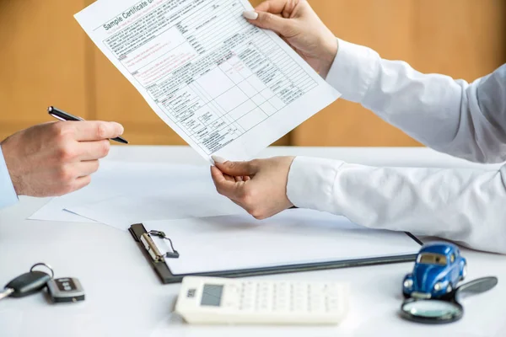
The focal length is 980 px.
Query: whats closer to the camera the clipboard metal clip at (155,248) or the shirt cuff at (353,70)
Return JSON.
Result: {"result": "clipboard metal clip"}
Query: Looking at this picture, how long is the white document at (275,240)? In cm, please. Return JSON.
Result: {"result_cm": 30.5}
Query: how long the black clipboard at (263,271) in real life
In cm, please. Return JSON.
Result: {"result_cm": 28.8}
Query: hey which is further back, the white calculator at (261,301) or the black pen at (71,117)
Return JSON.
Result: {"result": "black pen"}
